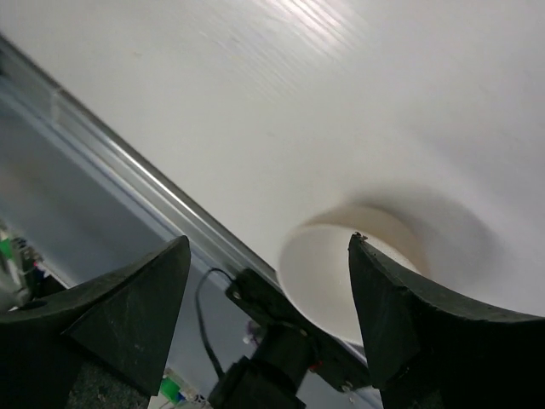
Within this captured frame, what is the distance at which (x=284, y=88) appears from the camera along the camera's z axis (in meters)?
0.25

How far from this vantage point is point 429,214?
0.24 metres

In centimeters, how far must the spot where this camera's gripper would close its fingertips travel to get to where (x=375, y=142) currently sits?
12.9

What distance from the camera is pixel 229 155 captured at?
311 millimetres

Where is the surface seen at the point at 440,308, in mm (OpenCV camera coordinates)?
(35, 22, 71)

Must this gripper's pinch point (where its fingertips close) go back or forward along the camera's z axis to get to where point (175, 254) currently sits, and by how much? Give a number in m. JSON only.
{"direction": "back", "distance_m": 0.021}

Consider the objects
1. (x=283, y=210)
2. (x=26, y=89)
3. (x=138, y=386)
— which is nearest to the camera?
(x=138, y=386)

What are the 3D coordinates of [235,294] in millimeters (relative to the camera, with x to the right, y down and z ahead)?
(-56, 116, 426)

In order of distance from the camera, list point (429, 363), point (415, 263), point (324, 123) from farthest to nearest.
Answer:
1. point (324, 123)
2. point (415, 263)
3. point (429, 363)

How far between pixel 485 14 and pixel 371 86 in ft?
0.23

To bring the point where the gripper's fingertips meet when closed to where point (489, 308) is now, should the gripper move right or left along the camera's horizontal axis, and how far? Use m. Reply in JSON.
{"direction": "right", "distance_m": 0.051}

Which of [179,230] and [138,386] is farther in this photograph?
[179,230]

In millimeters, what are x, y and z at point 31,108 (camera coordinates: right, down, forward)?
(-324, -124, 434)

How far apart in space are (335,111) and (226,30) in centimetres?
10.1

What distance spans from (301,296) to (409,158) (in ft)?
0.46

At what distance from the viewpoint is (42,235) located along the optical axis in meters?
0.68

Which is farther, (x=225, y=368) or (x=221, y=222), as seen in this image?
(x=225, y=368)

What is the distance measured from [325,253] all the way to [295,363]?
14.4 cm

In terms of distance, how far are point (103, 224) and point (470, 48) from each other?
51.8cm

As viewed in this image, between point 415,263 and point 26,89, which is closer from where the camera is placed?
point 415,263

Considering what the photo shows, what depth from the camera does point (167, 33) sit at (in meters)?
0.27

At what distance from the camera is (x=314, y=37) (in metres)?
0.22

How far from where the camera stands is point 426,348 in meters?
0.07

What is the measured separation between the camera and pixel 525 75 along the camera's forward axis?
176mm

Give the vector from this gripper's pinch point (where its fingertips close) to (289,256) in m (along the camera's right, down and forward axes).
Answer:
(0.013, 0.023, 0.110)

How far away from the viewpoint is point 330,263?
0.30 metres

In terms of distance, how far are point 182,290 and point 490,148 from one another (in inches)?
7.62
